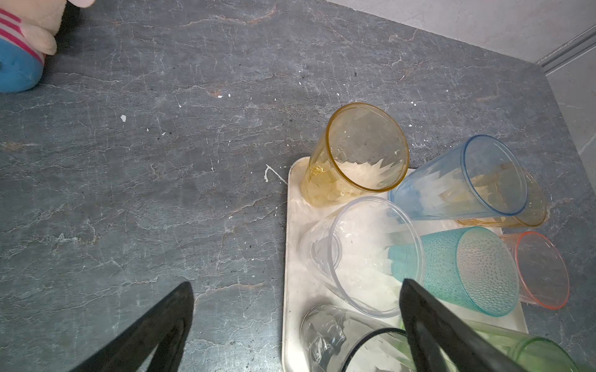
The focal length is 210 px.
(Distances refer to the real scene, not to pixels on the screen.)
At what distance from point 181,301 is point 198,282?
190mm

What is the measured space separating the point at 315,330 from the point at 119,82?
15.44 inches

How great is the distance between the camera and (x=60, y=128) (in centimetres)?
26.3

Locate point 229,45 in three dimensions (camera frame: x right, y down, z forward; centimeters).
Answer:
(-11.7, -21.1, 35.8)

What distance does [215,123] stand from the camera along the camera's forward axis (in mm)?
311

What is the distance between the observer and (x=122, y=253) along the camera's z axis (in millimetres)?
240

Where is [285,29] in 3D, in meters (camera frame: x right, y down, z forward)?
(-0.023, -0.262, 0.398)

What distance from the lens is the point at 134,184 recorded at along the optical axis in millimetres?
263

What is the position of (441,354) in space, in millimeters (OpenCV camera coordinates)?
(50, 58, 72)

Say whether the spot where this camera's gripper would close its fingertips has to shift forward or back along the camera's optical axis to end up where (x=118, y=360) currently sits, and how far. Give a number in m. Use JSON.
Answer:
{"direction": "back", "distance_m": 0.036}

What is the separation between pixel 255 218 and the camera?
0.285m

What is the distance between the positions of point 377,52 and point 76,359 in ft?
2.016

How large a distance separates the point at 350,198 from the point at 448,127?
353 mm

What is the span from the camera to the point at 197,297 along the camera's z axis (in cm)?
24.5

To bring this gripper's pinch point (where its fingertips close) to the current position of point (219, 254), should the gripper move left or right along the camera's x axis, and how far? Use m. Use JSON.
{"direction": "left", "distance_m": 0.098}

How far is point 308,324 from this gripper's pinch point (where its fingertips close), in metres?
0.173

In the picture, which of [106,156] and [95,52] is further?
[95,52]

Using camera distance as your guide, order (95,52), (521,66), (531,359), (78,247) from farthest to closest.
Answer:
(521,66)
(95,52)
(78,247)
(531,359)

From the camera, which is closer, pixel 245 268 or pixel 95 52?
pixel 245 268

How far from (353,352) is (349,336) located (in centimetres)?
2.1

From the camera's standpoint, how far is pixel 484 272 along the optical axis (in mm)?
209

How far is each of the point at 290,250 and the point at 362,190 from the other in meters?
0.148

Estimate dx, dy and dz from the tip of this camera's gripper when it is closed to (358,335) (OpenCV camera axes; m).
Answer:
(0.043, 0.054, 0.054)

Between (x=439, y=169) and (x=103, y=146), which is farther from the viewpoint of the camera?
(x=103, y=146)

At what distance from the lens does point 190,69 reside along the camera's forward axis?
327 millimetres

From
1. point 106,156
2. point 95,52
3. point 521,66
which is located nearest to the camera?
point 106,156

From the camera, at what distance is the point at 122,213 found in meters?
0.252
